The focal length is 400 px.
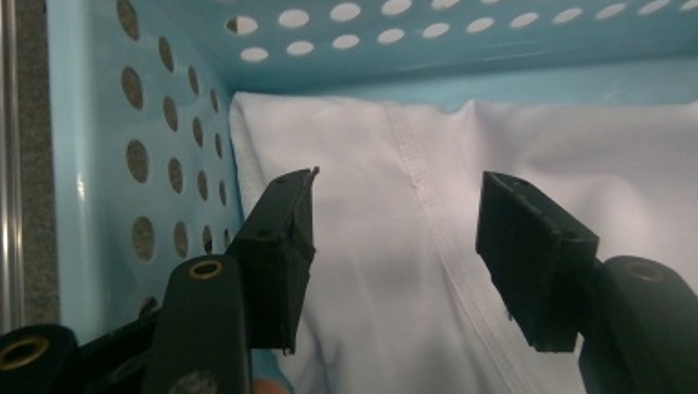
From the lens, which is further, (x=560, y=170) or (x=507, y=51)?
(x=507, y=51)

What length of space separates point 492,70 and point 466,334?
9.9 cm

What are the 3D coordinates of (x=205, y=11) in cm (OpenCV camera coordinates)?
(-3.8, -4.9, 10.4)

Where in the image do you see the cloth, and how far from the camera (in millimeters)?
(408, 298), 129 millimeters

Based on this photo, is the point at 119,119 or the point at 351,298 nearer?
the point at 119,119

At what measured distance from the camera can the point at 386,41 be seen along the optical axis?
13.2 cm

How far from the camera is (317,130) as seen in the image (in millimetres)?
131

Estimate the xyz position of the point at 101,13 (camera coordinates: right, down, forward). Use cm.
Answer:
(-4.6, -3.4, 7.4)

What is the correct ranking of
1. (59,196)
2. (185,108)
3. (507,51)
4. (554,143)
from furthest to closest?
1. (507,51)
2. (554,143)
3. (185,108)
4. (59,196)

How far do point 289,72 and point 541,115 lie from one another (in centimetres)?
8.8

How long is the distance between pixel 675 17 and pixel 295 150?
14.3cm

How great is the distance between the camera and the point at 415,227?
0.433 ft

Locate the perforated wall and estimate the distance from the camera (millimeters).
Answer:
[152,161], 85 millimeters

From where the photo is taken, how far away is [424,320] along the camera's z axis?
0.129 m

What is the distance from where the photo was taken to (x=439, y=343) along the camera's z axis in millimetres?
128

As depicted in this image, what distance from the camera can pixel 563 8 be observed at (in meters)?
0.127

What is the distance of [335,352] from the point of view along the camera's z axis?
121 millimetres

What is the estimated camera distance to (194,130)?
110 mm
